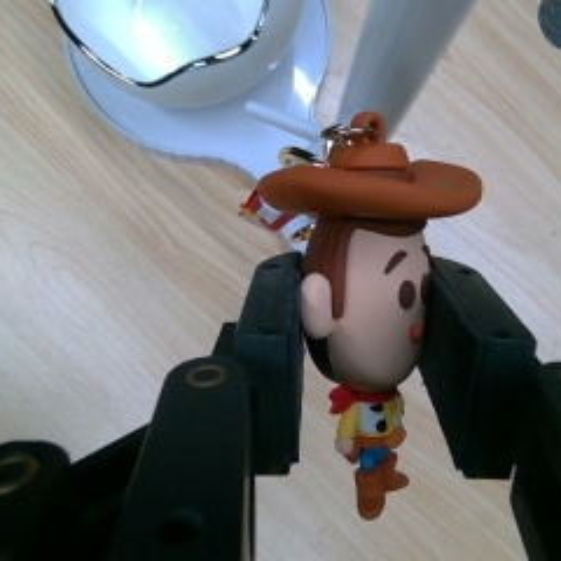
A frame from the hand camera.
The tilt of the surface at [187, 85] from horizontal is 88 degrees.
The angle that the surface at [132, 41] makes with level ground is 15 degrees.
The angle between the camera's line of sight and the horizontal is 86 degrees.
